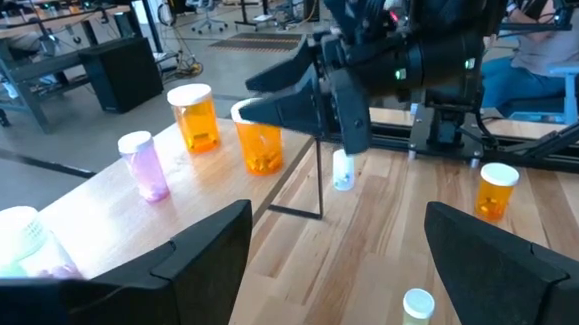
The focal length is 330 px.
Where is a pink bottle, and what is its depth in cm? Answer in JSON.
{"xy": [137, 149], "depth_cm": 27.1}
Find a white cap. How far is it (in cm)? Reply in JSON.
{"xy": [499, 173], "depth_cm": 43.4}
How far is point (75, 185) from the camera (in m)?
2.13
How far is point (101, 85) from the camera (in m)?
3.00
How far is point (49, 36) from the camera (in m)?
3.05
